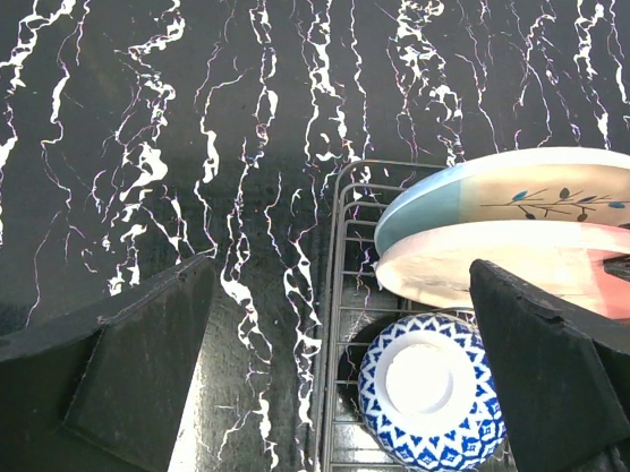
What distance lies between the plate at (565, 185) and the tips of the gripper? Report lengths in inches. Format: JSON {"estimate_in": 6.9}
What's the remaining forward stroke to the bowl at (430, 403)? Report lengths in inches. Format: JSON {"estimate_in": 0.3}
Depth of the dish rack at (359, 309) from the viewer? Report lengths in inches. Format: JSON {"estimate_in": 15.5}
